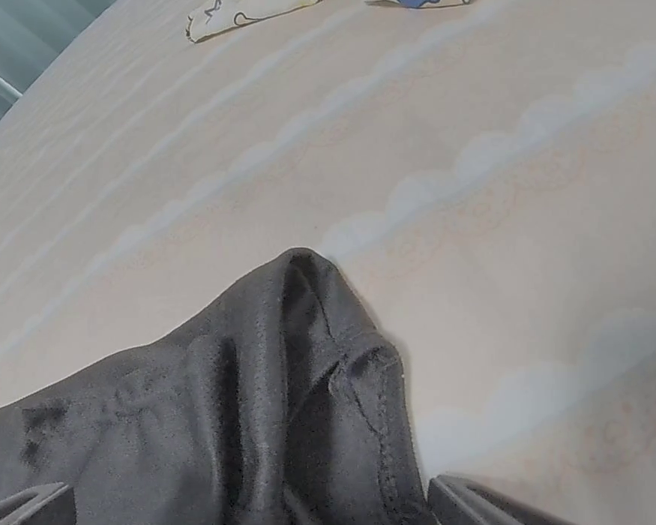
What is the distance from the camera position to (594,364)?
9.4 centimetres

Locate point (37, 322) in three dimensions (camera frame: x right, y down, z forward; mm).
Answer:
(-197, 39, 216)

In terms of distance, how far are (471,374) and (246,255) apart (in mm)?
100

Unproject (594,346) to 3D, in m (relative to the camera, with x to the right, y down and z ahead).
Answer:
(0.072, 0.021, 0.096)

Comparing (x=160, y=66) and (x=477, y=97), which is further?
(x=160, y=66)

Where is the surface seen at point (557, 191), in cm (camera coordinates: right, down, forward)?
(7.5, -2.3, 12.2)

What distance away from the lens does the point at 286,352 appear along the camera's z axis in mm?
111

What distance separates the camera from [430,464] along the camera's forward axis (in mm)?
98

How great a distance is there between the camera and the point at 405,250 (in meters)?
0.13

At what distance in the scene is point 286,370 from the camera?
4.25 inches

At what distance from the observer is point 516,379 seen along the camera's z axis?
100 millimetres

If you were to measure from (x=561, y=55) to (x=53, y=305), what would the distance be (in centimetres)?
31.2

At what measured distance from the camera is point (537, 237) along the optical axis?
4.62 inches

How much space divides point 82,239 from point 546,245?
269 millimetres

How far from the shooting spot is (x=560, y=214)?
11.8cm

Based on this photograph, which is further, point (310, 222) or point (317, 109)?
point (317, 109)

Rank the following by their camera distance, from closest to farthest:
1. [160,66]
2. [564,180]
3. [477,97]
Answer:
1. [564,180]
2. [477,97]
3. [160,66]

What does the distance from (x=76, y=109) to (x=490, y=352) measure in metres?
0.55

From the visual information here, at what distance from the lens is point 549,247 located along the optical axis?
0.11 metres

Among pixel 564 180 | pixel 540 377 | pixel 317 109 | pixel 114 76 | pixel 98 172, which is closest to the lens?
pixel 540 377

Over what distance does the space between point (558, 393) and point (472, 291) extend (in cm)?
3.8

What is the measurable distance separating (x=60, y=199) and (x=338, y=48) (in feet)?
0.89
